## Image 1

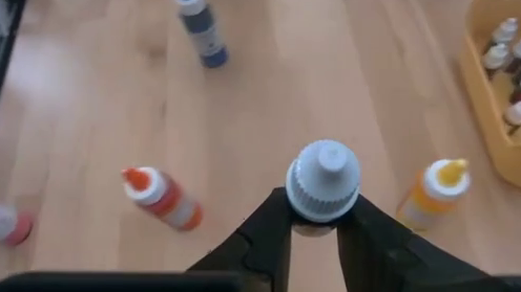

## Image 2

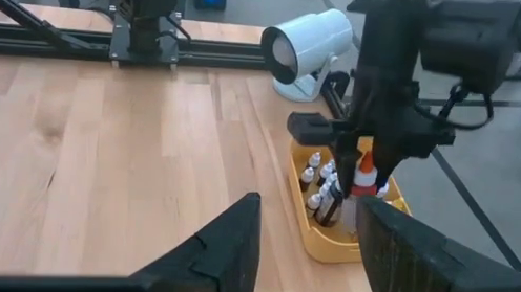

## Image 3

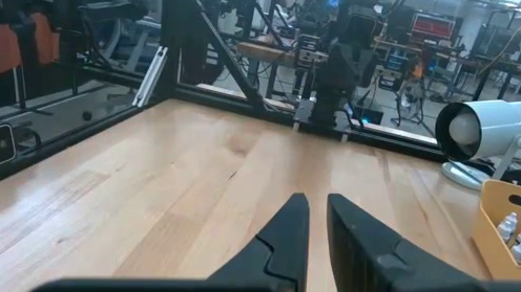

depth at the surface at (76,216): 0.36m
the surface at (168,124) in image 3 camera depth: 0.64m
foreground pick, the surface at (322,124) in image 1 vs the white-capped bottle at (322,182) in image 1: the white-capped bottle at (322,182) in image 1
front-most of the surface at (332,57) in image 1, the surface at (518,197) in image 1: the surface at (518,197) in image 1
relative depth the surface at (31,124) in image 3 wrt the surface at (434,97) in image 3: -3.85m
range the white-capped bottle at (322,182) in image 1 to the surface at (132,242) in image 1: 0.32m
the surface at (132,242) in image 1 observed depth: 0.34m
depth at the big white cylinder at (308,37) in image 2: 0.61m
